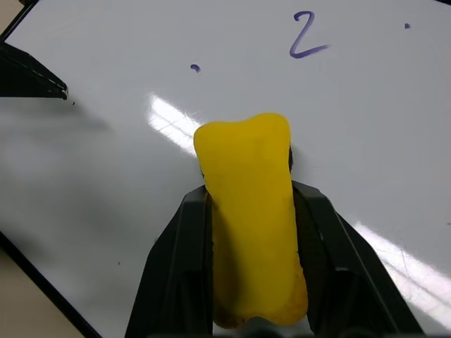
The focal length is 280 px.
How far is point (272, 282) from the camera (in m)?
0.082
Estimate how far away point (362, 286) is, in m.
0.061
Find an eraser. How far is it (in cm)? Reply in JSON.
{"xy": [252, 218], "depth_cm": 8.6}
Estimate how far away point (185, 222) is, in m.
0.073
